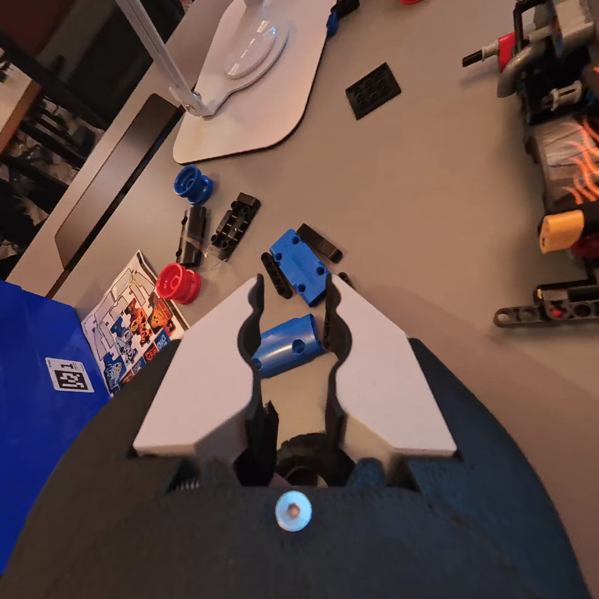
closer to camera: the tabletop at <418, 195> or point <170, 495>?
Point <170, 495>.

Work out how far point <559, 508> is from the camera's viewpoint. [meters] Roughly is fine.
0.11 m.

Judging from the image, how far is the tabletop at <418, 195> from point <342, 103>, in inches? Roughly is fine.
4 in.

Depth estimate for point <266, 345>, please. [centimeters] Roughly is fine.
18 cm.

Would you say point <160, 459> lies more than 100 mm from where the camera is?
Nope.

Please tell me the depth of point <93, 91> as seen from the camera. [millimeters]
1052 mm.

